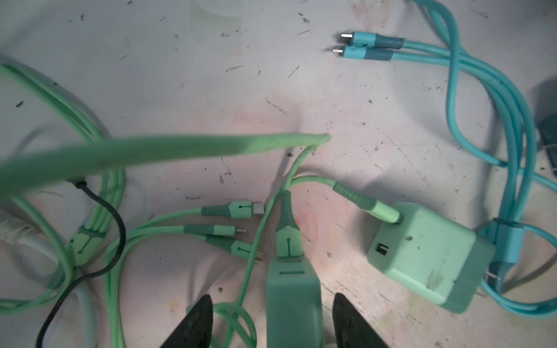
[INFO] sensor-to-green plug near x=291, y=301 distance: 0.09 metres
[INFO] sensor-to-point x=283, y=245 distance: 0.11 metres
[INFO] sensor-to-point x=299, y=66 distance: 0.13 metres
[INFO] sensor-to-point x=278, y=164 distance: 0.13 metres
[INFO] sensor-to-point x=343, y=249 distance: 0.13 metres
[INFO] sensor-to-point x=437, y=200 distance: 0.13 metres
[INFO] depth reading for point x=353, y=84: 0.13 metres
